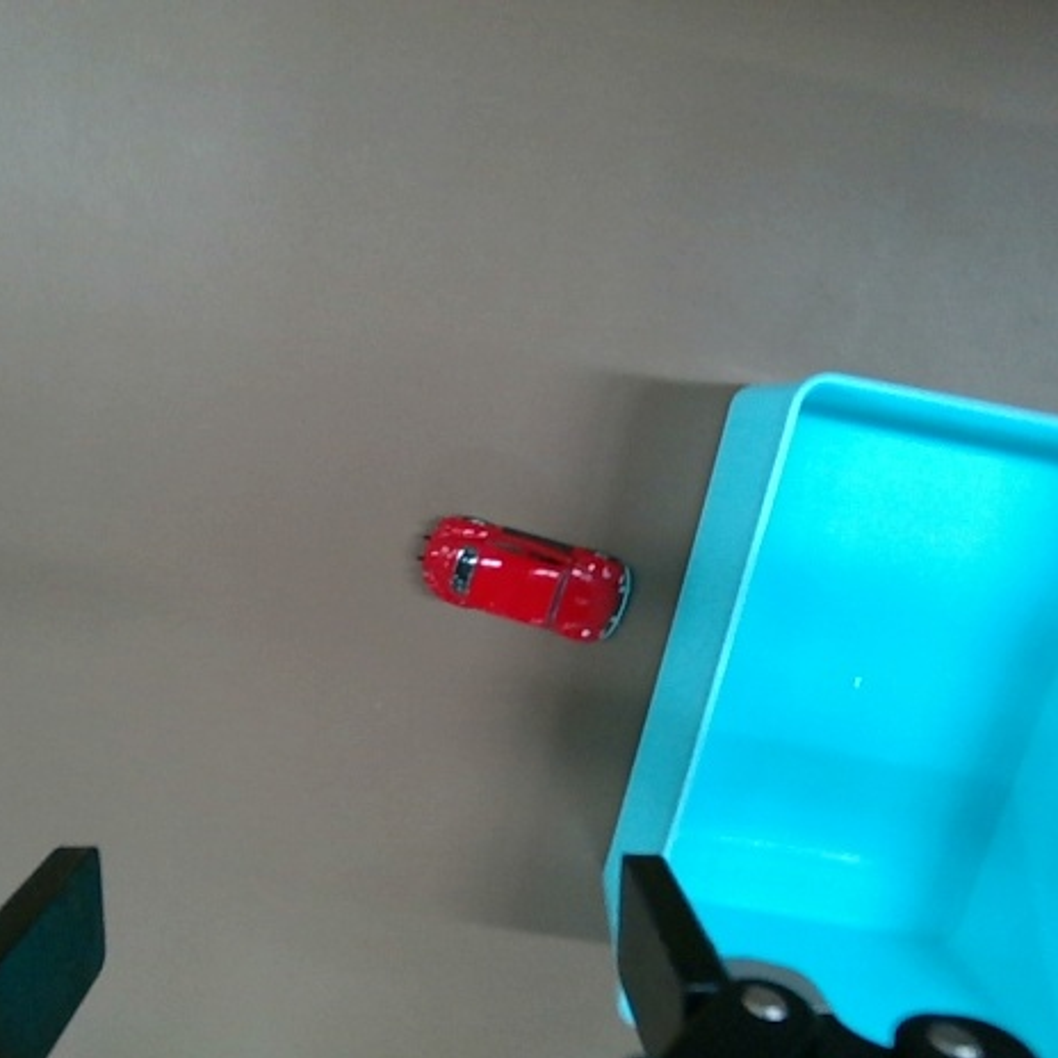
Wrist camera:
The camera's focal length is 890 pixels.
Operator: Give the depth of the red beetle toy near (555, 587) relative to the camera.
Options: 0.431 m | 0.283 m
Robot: 0.431 m
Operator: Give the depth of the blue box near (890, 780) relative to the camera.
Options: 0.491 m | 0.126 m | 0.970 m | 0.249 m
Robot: 0.491 m
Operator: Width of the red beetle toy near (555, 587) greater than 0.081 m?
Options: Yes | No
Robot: No
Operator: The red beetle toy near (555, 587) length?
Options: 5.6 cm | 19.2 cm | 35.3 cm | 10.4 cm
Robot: 10.4 cm
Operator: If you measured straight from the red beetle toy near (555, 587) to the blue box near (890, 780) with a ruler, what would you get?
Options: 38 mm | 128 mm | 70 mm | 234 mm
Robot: 234 mm
